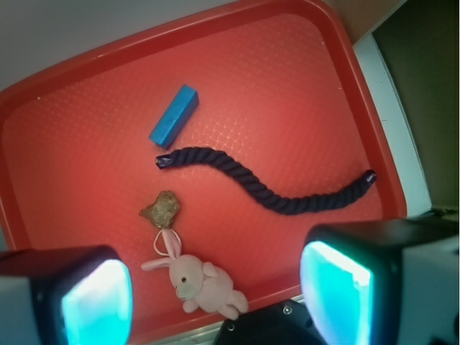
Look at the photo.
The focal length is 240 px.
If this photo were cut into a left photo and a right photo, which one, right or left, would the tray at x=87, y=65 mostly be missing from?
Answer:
right
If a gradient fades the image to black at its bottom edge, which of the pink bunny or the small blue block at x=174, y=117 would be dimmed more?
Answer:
the pink bunny
